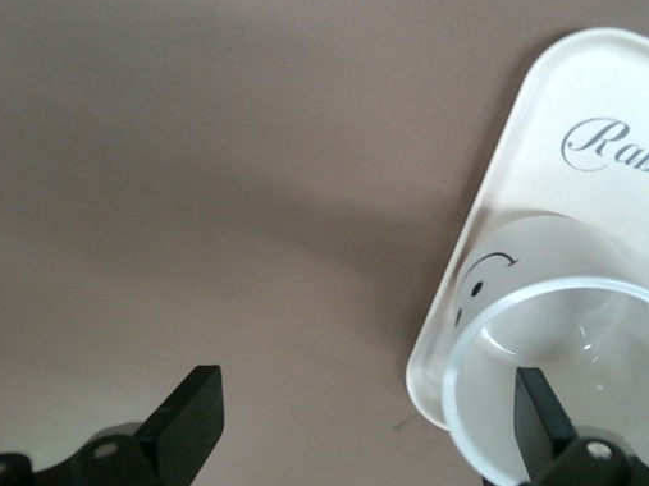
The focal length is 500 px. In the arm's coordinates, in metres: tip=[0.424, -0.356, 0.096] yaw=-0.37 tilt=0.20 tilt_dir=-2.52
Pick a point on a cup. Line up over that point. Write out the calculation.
Cup: pixel (639, 372)
Spot straight below the gripper: (402, 272)
Error right in the image ≈ 0.109 m
Error up in the image ≈ -0.025 m
Image right, in the arm's axes = (cos(yaw), sin(yaw)) = (cos(-0.37), sin(-0.37)) = (0.932, -0.362)
Image up, in the arm's axes = (-sin(yaw), cos(yaw)) = (0.362, 0.932)
Move = error right × image right + error up × image up = 0.109 × (0.932, -0.362) + (-0.025) × (0.362, 0.932) = (0.093, -0.063) m
Goal = tip + move = (0.424, -0.356) + (0.093, -0.063) = (0.517, -0.419) m
Length of the move = √(0.093² + (-0.063)²) = 0.112 m
Lined up before moving (within 0.02 m)? 0.112 ≥ 0.02, so no
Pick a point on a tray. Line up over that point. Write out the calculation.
Tray: pixel (635, 137)
Spot straight below the gripper: (402, 272)
Error right in the image ≈ 0.111 m
Error up in the image ≈ 0.073 m
Image right, in the arm's axes = (cos(yaw), sin(yaw)) = (cos(-0.37), sin(-0.37)) = (0.932, -0.362)
Image up, in the arm's axes = (-sin(yaw), cos(yaw)) = (0.362, 0.932)
Move = error right × image right + error up × image up = 0.111 × (0.932, -0.362) + 0.073 × (0.362, 0.932) = (0.130, 0.028) m
Goal = tip + move = (0.424, -0.356) + (0.130, 0.028) = (0.554, -0.328) m
Length of the move = √(0.130² + 0.028²) = 0.133 m
Lined up before moving (within 0.02 m)? 0.133 ≥ 0.02, so no
